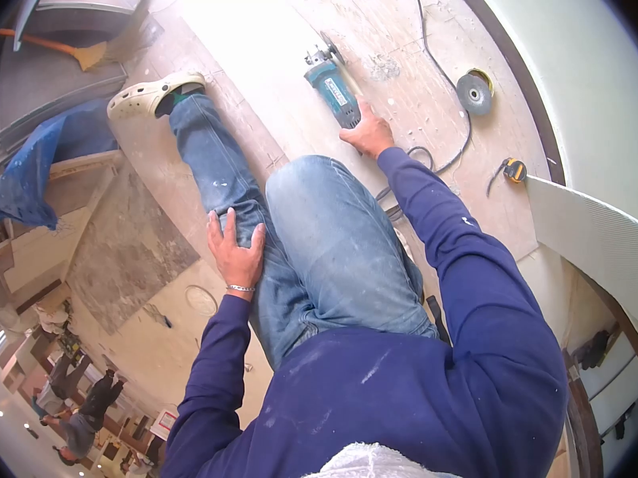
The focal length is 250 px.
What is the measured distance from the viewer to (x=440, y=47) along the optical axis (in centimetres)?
39.9

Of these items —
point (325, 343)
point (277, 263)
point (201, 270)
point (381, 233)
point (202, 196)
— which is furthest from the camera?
point (201, 270)

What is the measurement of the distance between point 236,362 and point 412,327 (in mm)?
291

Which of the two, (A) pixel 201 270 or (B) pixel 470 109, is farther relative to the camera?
(A) pixel 201 270

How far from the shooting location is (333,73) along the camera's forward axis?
41.5cm

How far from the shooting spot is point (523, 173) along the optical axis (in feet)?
1.523

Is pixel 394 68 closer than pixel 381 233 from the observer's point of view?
No

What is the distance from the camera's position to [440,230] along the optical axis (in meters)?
0.334

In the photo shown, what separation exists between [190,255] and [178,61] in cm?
64.8

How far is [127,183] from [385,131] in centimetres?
86.1

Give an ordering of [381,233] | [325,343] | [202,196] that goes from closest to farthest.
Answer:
[325,343] → [381,233] → [202,196]

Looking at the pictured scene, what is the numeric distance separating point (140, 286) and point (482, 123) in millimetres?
1441

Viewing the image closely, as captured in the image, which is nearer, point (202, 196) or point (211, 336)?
point (211, 336)

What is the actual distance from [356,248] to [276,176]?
0.150m

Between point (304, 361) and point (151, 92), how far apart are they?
0.640 m

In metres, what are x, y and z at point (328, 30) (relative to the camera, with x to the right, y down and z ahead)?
(0.027, -0.495, 0.428)

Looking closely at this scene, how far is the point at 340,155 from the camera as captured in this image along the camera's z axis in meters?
0.560

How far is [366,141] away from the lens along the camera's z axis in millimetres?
437

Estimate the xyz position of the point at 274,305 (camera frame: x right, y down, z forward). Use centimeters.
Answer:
(-7.9, 12.1, 43.0)

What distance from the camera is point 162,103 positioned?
457mm

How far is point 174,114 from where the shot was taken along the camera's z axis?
0.447m

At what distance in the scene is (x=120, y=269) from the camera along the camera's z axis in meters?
0.919

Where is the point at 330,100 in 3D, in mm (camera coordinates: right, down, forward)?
(25, -284, 450)
